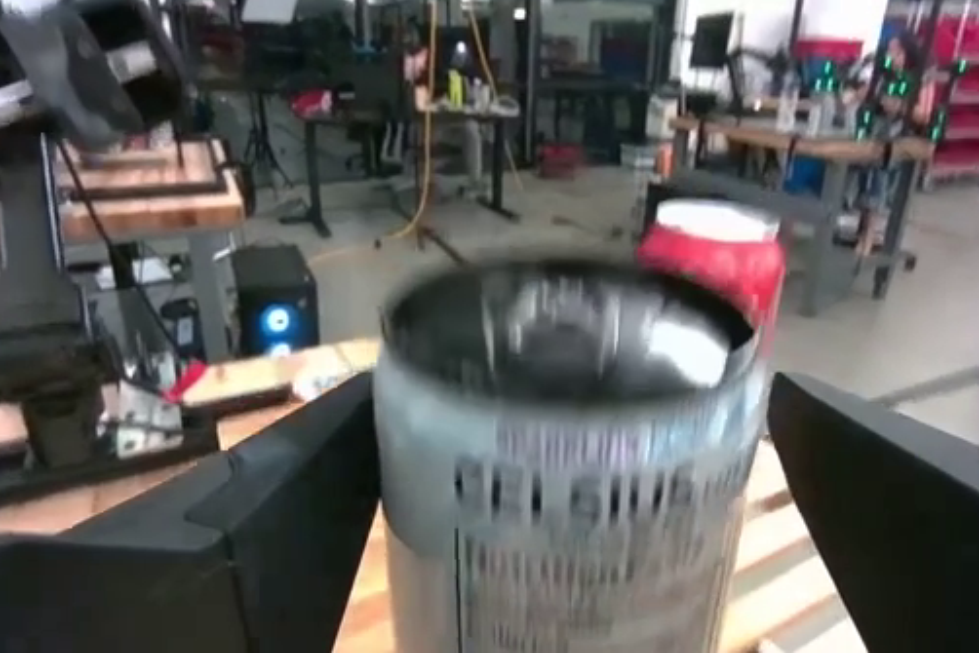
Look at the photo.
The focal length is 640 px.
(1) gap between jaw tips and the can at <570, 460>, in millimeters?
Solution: 39 mm
